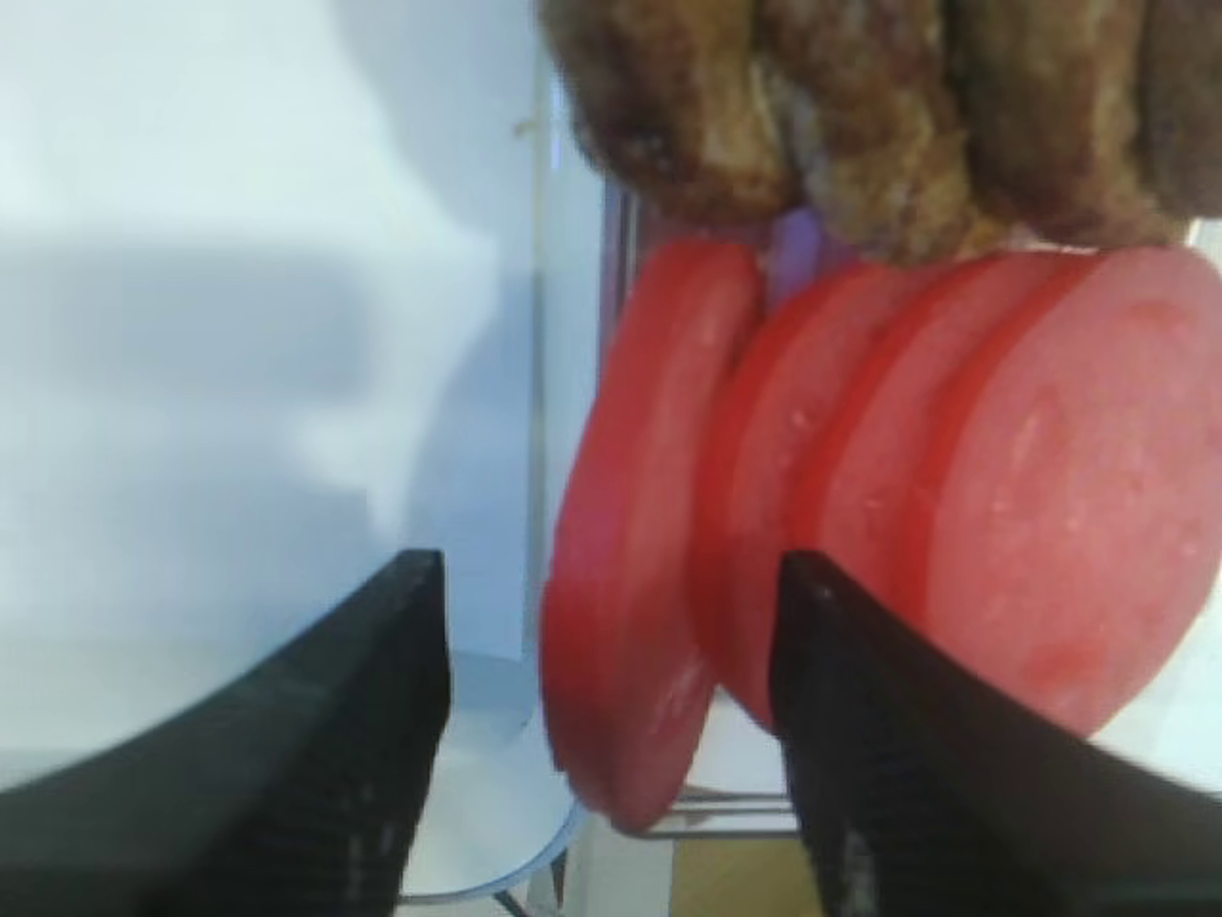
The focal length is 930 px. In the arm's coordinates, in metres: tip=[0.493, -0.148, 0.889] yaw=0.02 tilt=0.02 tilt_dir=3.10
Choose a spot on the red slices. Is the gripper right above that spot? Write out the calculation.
Red slices: at (640, 554)
Going straight down, the gripper lands at: (614, 688)
Error right in the image ≈ 0.002 m
Error up in the image ≈ 0.023 m
Image right, in the arm's axes = (cos(yaw), sin(yaw)) = (cos(0.02), sin(0.02)) = (1.000, 0.020)
Image up, in the arm's axes = (-sin(yaw), cos(yaw)) = (-0.020, 1.000)
Move = error right × image right + error up × image up = 0.002 × (1.000, 0.020) + 0.023 × (-0.020, 1.000) = (0.002, 0.023) m
New position = tip + move = (0.493, -0.148) + (0.002, 0.023) = (0.495, -0.125) m
Distance to move = √(0.002² + 0.023²) = 0.023 m
Lined up (within 0.02 m)? 0.023 ≥ 0.02, so no
